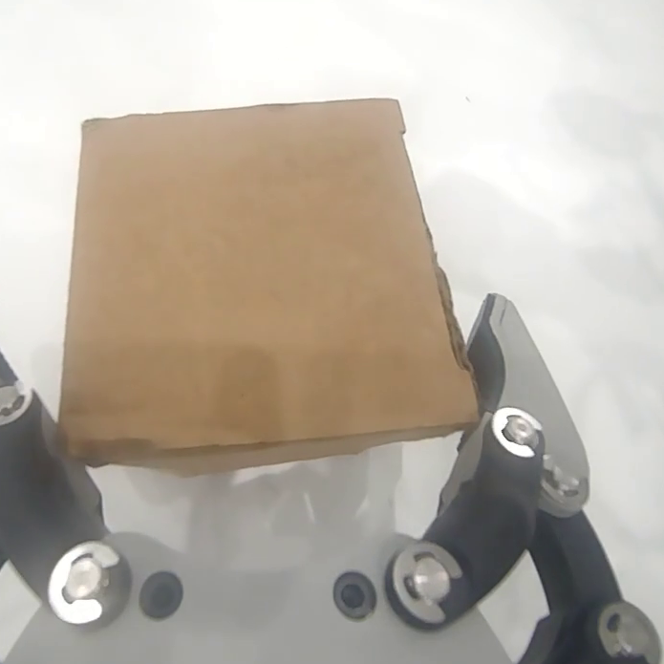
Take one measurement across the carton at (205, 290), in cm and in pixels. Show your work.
True size ≈ 8.0 cm
Opposite edges: (68, 301), (442, 271)
Size in pixels = √((442 − 68)² + (301 − 271)²) = 375 px
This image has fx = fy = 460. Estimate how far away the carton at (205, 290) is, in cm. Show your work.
Distance = focal length × true size ÷ size in pixels = 460 × 8.0 ÷ 375 = 9.8 cm
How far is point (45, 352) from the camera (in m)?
0.169
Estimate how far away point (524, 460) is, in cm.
7.5
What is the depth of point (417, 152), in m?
0.216
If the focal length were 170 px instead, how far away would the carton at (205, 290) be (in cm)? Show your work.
Distance = focal length × true size ÷ size in pixels = 170 × 8.0 ÷ 375 = 3.6 cm
